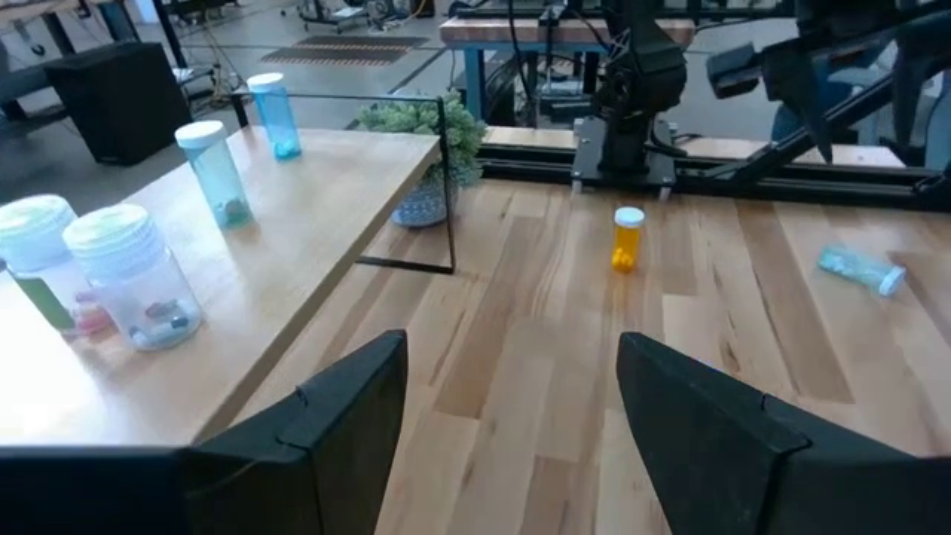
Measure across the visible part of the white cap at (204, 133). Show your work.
Real size ~ 2.7 cm
Edge pixels: (177, 142), (223, 127)
Apparent size = sqrt((223 - 177)**2 + (142 - 127)**2) = 48 px
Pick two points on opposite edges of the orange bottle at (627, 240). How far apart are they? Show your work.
Real size ~ 6.7 cm
Edge pixels: (625, 272), (630, 207)
Apparent size = sqrt((630 - 625)**2 + (272 - 207)**2) = 65 px
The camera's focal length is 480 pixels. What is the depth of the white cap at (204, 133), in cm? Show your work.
Distance = focal length * real size / apparent size = 480 * 2.7 / 48 = 27.0 cm
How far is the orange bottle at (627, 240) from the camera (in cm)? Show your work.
Distance = focal length * real size / apparent size = 480 * 6.7 / 65 = 49.5 cm
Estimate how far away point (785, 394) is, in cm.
35.8
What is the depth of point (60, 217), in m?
0.214
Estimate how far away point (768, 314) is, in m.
0.426
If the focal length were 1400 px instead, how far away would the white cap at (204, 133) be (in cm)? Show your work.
Distance = focal length * real size / apparent size = 1400 * 2.7 / 48 = 78.8 cm
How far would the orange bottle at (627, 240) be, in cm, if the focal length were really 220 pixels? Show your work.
Distance = focal length * real size / apparent size = 220 * 6.7 / 65 = 22.7 cm
